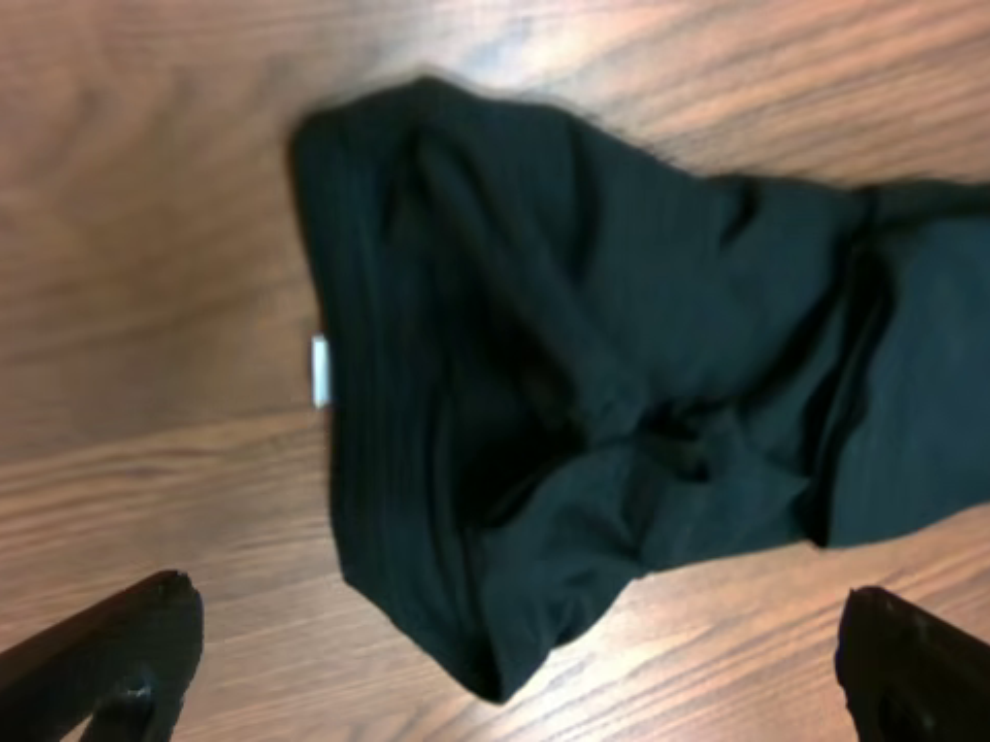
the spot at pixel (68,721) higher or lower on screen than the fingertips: lower
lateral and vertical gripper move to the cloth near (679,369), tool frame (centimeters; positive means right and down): 6.2, 4.3
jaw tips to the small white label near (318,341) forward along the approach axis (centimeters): 16.4
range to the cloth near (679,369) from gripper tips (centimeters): 18.4
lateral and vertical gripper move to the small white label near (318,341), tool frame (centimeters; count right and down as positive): -7.8, 2.9
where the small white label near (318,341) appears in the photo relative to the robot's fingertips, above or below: above
